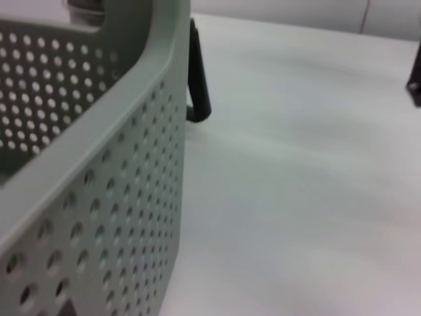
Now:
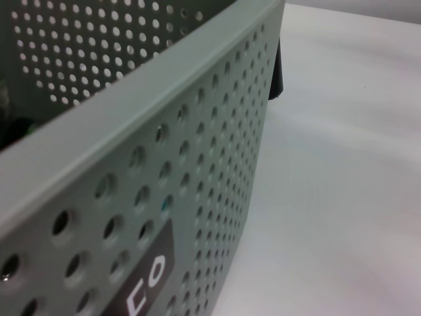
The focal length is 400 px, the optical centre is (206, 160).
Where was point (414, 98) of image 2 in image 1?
[334, 107]
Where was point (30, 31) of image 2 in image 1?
out of view
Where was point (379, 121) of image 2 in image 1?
[303, 133]
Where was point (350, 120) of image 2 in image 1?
[276, 135]
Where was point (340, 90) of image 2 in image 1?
[267, 104]
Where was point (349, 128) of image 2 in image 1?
[275, 142]
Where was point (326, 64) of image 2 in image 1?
[254, 77]
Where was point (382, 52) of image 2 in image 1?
[305, 61]
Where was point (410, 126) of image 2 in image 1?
[330, 137]
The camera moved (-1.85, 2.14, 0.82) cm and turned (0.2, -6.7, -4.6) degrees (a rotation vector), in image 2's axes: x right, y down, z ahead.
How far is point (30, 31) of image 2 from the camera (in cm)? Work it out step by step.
In image 1: out of view, so can't triangulate
Depth by eye ≈ 28.6 cm
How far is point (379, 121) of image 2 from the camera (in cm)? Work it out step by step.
In image 1: (303, 133)
Lens distortion: small
Corrected for the turn = (303, 133) rotated by (-0.2, 6.7, 4.6) degrees = (356, 144)
Disparity in x = 356 - 379 = -23 px
Pixels from centre = 356 - 206 = 150 px
Depth = (focal length · move right - pixels from centre · move ahead) / disparity = (400 · (-1.85) - 150 · 0.82) / (-23) = (-740 - 123) / (-23) = -863 / (-23) = 37.5 cm
